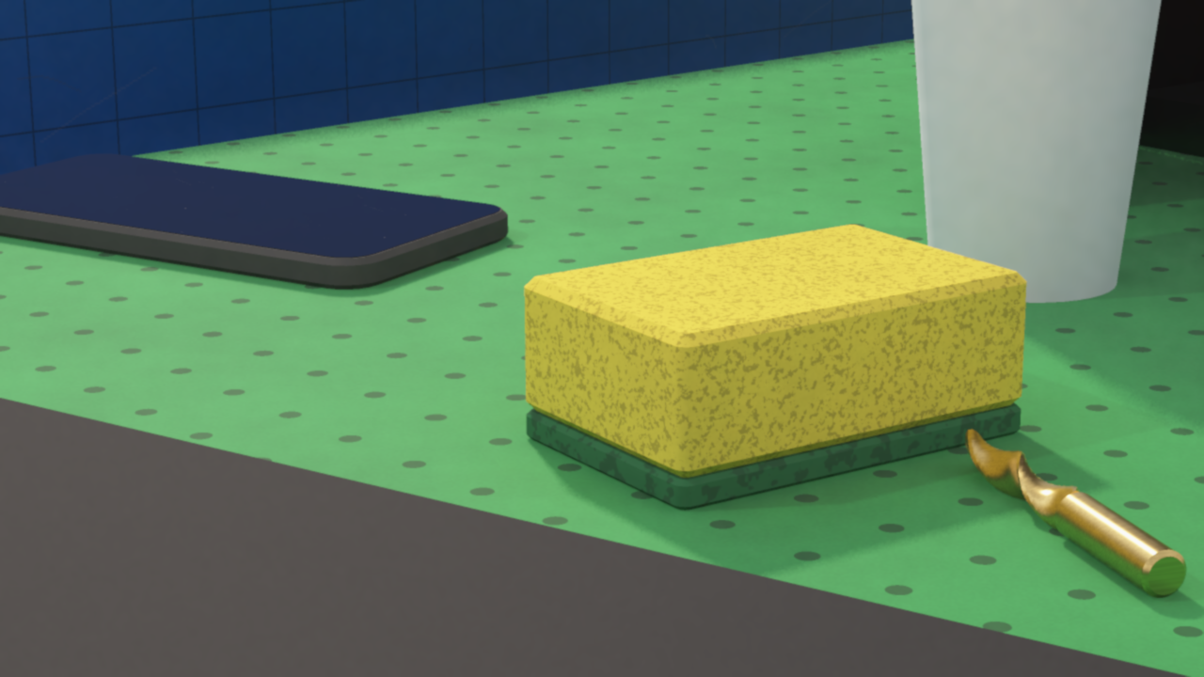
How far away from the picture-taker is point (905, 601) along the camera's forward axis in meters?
0.408

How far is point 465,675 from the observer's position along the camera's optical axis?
0.349 m

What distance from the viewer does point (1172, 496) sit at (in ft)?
1.502

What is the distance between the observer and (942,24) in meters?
0.584

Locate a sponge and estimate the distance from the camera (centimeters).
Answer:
[771, 361], 45.4 centimeters

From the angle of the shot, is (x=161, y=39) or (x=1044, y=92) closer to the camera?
(x=1044, y=92)

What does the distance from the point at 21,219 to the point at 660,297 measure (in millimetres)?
256

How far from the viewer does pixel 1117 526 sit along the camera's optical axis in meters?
0.418

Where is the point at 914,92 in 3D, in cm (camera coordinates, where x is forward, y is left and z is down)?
(88.2, -11.3, -8.9)

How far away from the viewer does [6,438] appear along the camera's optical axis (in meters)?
0.456

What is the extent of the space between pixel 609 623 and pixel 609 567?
24mm

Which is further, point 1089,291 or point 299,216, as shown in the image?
point 299,216

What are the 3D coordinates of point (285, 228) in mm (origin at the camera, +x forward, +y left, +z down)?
(640, 83, -29)

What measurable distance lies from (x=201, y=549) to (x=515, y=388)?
0.139 meters

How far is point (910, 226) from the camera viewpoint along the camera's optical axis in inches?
26.60

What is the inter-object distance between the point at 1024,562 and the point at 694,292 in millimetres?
87

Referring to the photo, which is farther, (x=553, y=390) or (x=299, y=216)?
(x=299, y=216)

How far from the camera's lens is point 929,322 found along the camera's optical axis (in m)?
0.474
